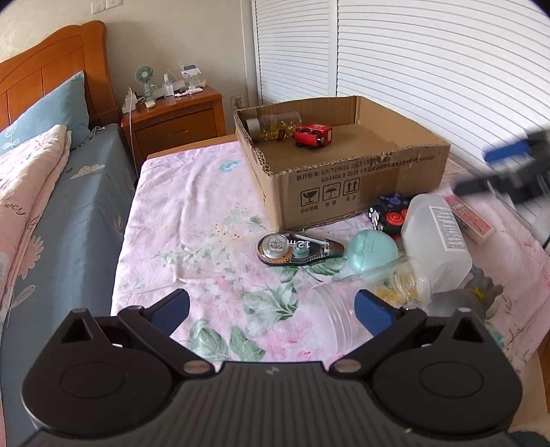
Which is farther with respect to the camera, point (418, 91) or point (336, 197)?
point (418, 91)

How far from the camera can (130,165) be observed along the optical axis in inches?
41.06

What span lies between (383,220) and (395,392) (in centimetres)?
23.1

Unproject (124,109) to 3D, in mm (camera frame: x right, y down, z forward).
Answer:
(-723, -594, 999)

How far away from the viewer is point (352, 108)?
0.458 metres

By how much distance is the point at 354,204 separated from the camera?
0.282 m

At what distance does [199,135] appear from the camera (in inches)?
44.37

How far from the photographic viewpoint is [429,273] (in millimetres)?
182

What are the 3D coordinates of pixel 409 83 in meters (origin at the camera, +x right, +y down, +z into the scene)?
(0.363, -0.387, 0.521)

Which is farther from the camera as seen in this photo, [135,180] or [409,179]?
[135,180]

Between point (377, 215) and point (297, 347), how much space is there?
0.161 metres

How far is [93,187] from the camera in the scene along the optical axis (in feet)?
1.895

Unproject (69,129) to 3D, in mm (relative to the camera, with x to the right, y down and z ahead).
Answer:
(-855, -429, 767)

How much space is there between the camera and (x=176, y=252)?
27.0 cm

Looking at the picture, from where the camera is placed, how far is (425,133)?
304 millimetres

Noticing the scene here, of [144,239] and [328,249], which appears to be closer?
[328,249]

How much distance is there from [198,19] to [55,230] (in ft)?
4.349

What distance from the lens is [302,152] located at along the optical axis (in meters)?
0.389

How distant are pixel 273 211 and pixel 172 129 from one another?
100.9cm

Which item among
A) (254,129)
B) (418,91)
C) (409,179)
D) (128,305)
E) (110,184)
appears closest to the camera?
(128,305)

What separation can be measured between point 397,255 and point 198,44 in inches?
59.75

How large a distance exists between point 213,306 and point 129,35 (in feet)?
4.888

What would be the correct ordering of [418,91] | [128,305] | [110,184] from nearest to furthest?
[128,305]
[418,91]
[110,184]
